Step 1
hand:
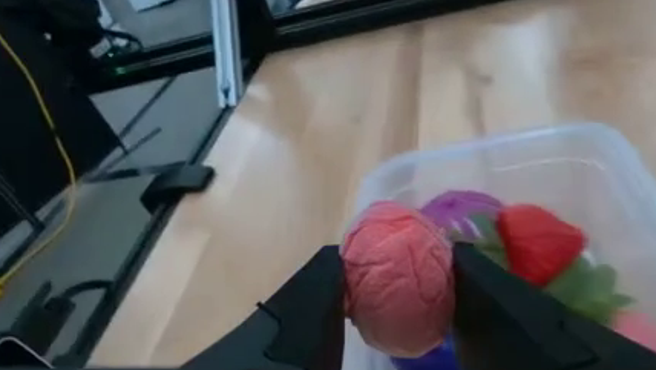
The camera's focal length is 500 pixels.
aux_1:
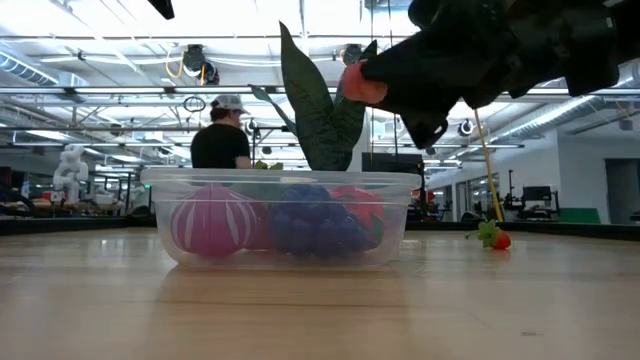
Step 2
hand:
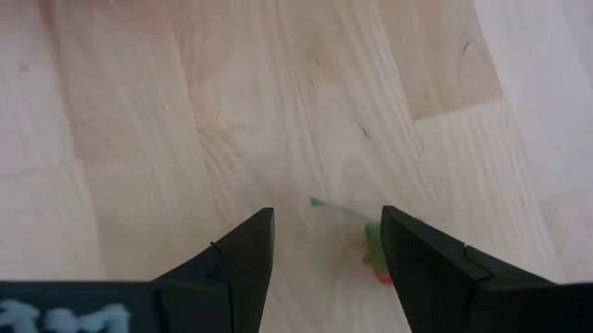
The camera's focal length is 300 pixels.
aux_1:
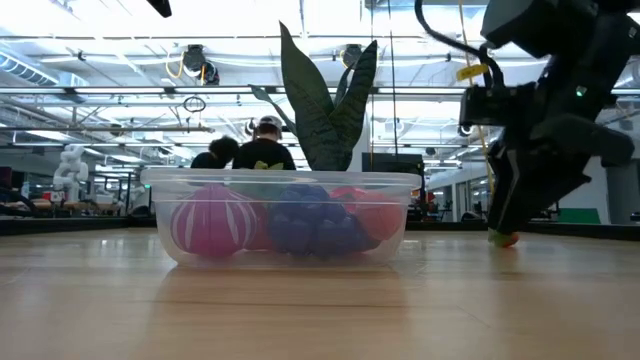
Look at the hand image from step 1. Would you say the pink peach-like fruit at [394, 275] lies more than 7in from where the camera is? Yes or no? no
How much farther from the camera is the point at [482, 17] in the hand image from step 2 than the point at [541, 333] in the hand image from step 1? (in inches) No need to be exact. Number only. 3
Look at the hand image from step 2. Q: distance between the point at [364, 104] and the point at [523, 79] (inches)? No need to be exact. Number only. 3
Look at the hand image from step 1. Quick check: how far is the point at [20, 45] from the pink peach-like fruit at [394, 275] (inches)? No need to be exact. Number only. 103
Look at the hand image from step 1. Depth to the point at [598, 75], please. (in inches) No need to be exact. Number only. 14
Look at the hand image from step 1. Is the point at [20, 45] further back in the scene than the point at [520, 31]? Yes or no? yes
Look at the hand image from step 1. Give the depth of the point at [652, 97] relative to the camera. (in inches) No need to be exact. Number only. 12
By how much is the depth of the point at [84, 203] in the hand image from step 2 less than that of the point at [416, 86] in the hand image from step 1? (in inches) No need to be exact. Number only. 12
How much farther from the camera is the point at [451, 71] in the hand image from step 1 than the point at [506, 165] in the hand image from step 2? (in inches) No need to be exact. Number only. 11
